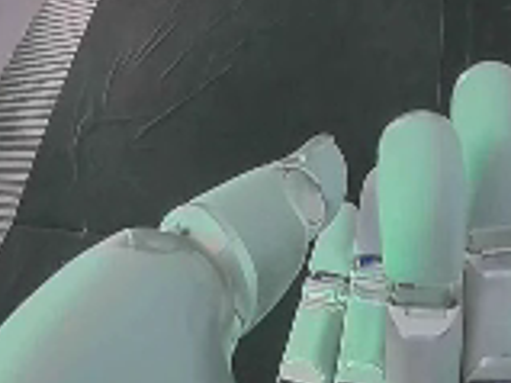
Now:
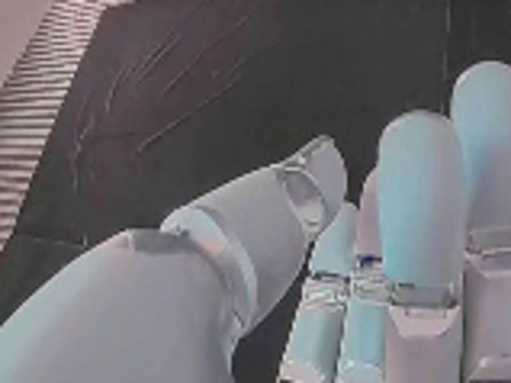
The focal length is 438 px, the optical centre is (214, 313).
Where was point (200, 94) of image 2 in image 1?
[198, 78]
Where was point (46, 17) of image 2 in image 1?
[41, 8]
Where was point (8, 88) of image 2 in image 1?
[4, 80]
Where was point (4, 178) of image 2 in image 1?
[3, 170]
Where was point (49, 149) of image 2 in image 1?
[47, 139]
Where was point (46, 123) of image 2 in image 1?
[44, 114]
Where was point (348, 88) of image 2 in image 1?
[345, 67]
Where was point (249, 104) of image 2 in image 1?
[246, 86]
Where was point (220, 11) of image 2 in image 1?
out of view
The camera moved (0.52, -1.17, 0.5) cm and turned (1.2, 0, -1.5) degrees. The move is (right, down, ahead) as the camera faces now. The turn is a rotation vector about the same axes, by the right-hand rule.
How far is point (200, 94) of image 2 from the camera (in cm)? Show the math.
In image 1: (198, 78)
Lens distortion: too large to triangulate
Estimated depth ~ 106.9 cm
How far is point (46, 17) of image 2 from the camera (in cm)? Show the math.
In image 1: (41, 8)
Lens distortion: too large to triangulate
Estimated depth ~ 159.3 cm
